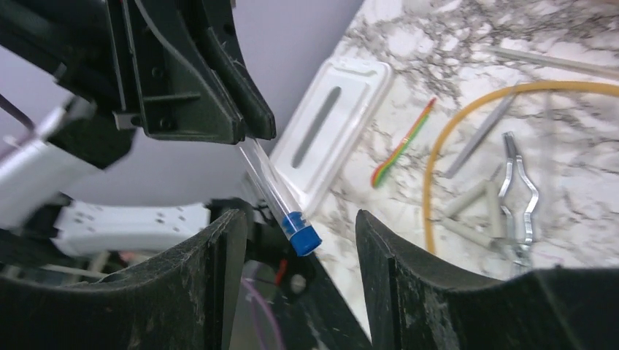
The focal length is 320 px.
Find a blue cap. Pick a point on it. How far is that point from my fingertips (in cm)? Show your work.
Where the fingertips would meet: pixel (300, 217), depth: about 14.9 cm
Blue cap: pixel (306, 240), depth: about 13.8 cm
Forward = object depth - fingertip depth = 13.8 - 14.9 = -1.1 cm
Right of the fingertips: about 0.3 cm
Down from the fingertips: about 0.9 cm
Distance = sqrt(forward^2 + right^2 + down^2) = sqrt((-1.1)^2 + 0.3^2 + 0.9^2) = 1.5 cm
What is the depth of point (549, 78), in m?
0.314
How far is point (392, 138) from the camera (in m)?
0.453
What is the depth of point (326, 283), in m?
0.451
